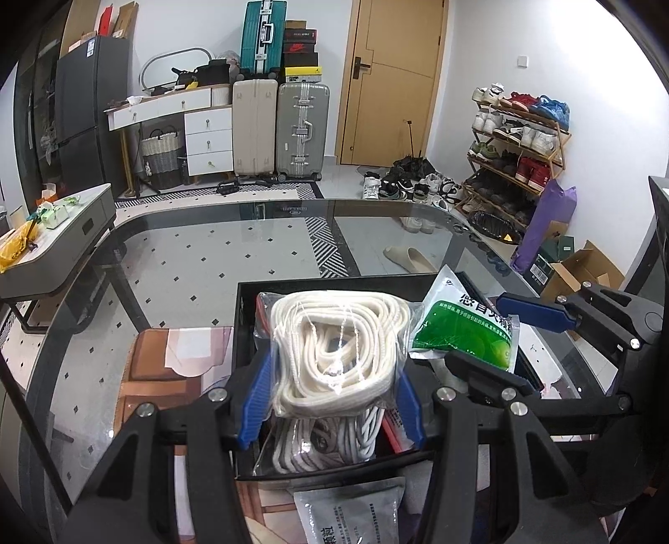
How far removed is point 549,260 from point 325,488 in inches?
55.35

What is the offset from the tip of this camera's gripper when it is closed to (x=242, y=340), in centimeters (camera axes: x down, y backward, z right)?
(0.0, -0.5, -5.1)

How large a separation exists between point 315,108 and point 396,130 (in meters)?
1.022

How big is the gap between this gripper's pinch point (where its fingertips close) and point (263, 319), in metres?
0.041

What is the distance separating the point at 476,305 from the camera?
0.464 feet

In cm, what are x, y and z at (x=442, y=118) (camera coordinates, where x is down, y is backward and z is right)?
(-156.1, -199.2, 106.3)

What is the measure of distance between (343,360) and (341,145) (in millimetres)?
2388

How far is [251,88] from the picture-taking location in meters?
1.269

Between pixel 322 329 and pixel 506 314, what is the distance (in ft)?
0.423

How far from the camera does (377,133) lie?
2104 mm

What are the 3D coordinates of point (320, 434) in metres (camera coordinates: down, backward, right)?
(0.079, -0.113, -0.006)

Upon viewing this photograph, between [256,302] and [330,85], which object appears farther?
[330,85]

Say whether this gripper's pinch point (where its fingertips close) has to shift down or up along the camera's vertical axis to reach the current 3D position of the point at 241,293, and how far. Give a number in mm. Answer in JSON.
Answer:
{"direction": "up", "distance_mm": 25}

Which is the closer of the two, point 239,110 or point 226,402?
point 226,402

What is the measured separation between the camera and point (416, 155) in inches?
90.95

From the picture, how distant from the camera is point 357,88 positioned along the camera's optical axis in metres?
1.786

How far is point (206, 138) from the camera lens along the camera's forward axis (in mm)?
1424

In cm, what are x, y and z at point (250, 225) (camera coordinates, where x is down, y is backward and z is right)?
(-9.1, -42.3, -14.3)

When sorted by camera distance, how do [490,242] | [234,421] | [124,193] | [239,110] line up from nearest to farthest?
[234,421] → [490,242] → [239,110] → [124,193]

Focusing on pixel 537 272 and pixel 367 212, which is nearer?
pixel 367 212

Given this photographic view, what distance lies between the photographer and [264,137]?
1525 mm

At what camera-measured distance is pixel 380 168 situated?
2.310m

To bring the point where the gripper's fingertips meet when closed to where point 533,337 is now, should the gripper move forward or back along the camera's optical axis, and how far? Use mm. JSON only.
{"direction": "forward", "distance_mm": 110}

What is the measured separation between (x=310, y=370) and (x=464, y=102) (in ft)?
8.164

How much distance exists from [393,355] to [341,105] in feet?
7.703

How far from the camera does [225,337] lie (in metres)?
0.209

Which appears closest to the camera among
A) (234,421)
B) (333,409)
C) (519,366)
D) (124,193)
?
(234,421)
